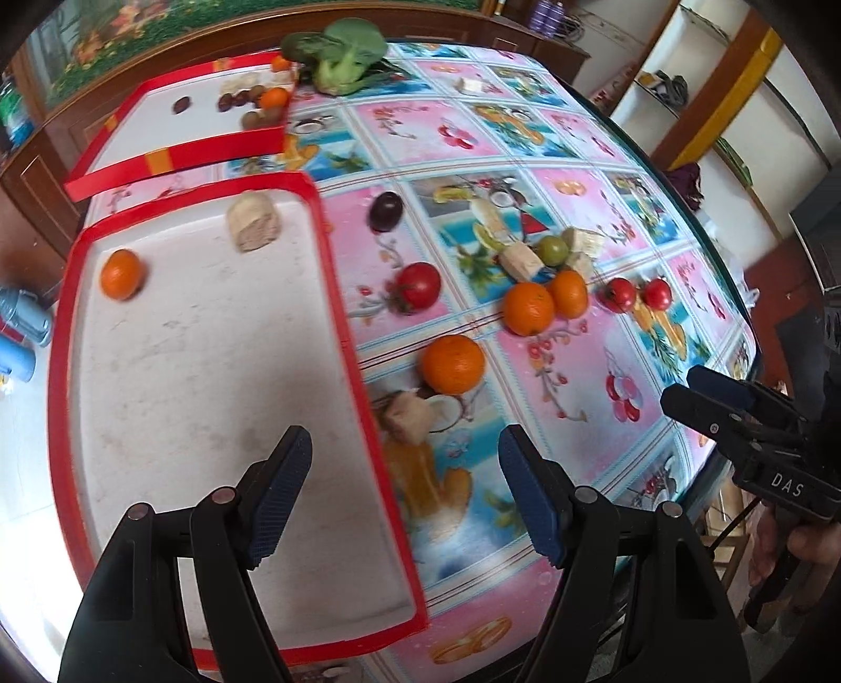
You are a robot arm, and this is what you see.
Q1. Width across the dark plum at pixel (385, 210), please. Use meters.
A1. It measures about 0.024 m.

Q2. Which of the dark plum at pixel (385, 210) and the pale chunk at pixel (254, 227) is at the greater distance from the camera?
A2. The dark plum is more distant.

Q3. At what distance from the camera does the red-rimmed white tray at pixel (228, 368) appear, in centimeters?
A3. 17.0 cm from the camera.

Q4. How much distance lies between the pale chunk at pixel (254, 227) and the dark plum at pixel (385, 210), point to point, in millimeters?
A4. My estimate is 90 mm.

